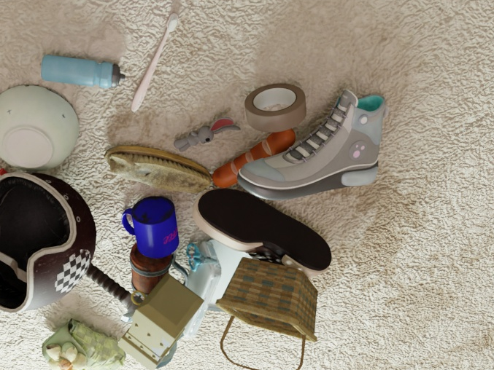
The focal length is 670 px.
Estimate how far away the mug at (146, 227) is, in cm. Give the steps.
Edges: (154, 196), (154, 258)
Physical span parallel to the image plane ≈ 11.6 cm
Apparent span = 258 - 196 = 62 px
Depth = focal length × physical span / apparent span = 670 × 11.6 / 62 = 125.4 cm
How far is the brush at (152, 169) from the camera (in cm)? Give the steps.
Edges: (105, 154), (212, 184)
Physical span parallel to the image plane ≈ 19.4 cm
Apparent span = √((212 - 105)² + (184 - 154)²) = 111 px
Depth = focal length × physical span / apparent span = 670 × 19.4 / 111 = 117.1 cm
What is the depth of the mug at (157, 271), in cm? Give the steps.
Edges: (135, 243), (135, 301)
Physical span parallel to the image plane ≈ 11.2 cm
Apparent span = 301 - 243 = 58 px
Depth = focal length × physical span / apparent span = 670 × 11.2 / 58 = 129.4 cm
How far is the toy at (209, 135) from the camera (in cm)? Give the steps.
Edges: (174, 146), (234, 121)
Physical span parallel to the image plane ≈ 10.9 cm
Apparent span = √((234 - 174)² + (146 - 121)²) = 65 px
Depth = focal length × physical span / apparent span = 670 × 10.9 / 65 = 112.4 cm
